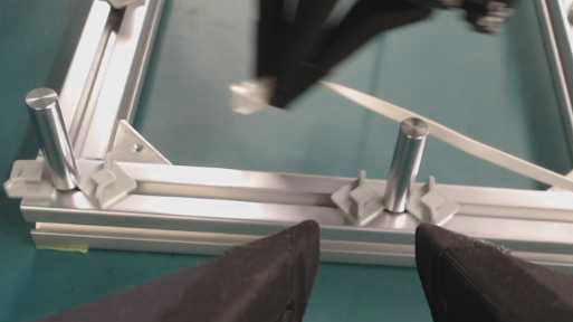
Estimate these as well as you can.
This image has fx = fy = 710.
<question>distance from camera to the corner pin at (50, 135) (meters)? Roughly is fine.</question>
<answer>0.29 meters.</answer>
